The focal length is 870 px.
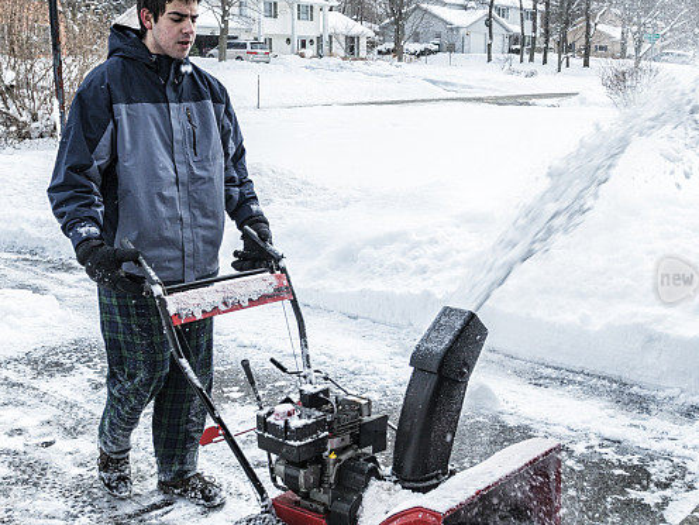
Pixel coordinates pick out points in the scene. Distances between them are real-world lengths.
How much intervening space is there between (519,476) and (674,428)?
2.06m

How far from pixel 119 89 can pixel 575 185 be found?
252 cm

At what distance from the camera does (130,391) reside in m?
3.30

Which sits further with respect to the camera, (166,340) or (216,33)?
(216,33)

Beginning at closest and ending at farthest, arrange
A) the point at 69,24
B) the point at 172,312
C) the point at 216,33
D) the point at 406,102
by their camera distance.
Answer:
the point at 172,312 → the point at 69,24 → the point at 406,102 → the point at 216,33

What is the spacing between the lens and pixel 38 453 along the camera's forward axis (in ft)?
12.8

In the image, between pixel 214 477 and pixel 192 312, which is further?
pixel 214 477

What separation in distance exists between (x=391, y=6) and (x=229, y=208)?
157ft

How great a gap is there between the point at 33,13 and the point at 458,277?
1009cm

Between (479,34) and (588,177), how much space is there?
191 feet

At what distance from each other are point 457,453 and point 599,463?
2.04 feet

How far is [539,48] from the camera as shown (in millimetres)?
64491

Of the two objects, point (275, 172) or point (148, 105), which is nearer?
point (148, 105)

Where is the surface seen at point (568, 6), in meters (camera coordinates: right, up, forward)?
(12.16, 14.18, 47.98)

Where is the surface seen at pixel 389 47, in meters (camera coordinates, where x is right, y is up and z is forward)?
(2.54, 13.43, 54.80)

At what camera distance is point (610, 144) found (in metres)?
4.25

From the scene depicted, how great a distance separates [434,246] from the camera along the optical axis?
22.1 feet

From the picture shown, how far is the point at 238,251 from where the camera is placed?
3.30 m

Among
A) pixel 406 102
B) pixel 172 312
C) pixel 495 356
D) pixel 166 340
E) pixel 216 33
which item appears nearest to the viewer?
pixel 172 312

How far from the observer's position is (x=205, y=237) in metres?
3.30

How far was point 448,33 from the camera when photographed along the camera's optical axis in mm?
59762

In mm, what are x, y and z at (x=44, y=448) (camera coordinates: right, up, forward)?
(-1350, -824, 3953)

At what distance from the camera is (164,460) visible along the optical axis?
3.50 meters
